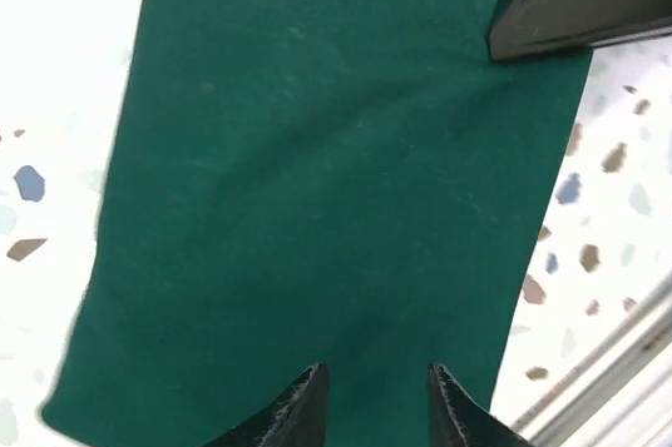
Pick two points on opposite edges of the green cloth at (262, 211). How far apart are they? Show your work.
True size ≈ 21.4 cm
Endpoints: (109, 173), (522, 276)
Apparent size = √((522 - 109)² + (276 - 173)²) = 426 px
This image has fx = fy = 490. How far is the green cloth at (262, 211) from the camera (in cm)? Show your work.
Depth = focal length × true size / apparent size = 490 × 21.4 / 426 = 24.6 cm
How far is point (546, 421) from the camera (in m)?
0.304
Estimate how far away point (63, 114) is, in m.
0.213
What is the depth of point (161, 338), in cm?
24.1
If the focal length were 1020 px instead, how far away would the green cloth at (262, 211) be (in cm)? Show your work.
Depth = focal length × true size / apparent size = 1020 × 21.4 / 426 = 51.2 cm
